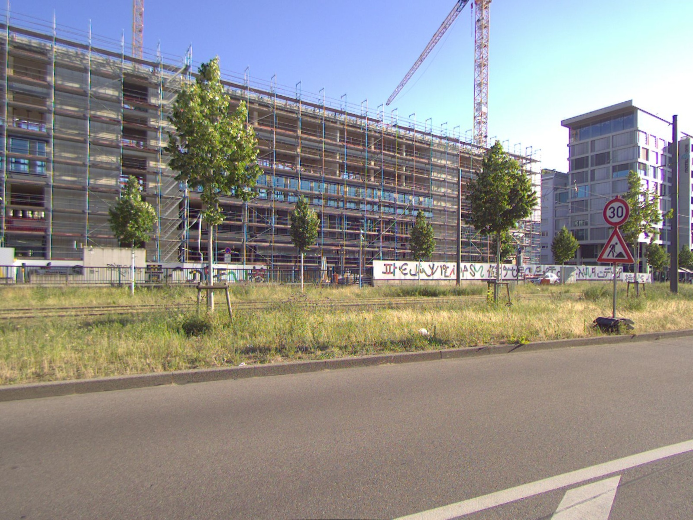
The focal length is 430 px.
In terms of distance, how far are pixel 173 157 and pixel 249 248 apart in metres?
38.3

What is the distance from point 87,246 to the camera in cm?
3330

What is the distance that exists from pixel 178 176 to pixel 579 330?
916cm

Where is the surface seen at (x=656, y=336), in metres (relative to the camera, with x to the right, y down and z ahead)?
(6.56, 1.56, 9.07)

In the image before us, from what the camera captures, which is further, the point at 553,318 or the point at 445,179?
the point at 445,179

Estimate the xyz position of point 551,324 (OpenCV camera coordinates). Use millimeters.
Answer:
(4610, 1392, 9640)

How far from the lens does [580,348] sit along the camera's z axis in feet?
25.2

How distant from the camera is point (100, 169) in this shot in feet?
128

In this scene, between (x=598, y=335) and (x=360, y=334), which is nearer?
(x=360, y=334)

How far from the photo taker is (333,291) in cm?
2693

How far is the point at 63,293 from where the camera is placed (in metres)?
19.8

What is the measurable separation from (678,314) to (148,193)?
41675 millimetres

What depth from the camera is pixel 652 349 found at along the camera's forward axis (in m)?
7.78

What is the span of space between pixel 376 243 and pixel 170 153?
48.0 m

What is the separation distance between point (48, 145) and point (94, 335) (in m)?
37.9

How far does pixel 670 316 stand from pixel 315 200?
4223 cm

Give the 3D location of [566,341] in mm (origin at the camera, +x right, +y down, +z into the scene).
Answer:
(4177, 1485, 8134)

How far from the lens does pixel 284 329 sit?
27.5ft

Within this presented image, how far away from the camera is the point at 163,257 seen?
138 feet

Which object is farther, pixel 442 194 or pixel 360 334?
pixel 442 194

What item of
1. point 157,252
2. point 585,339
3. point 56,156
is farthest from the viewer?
point 157,252

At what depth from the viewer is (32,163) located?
3618 centimetres

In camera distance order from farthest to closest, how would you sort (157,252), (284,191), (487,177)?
(284,191) → (157,252) → (487,177)
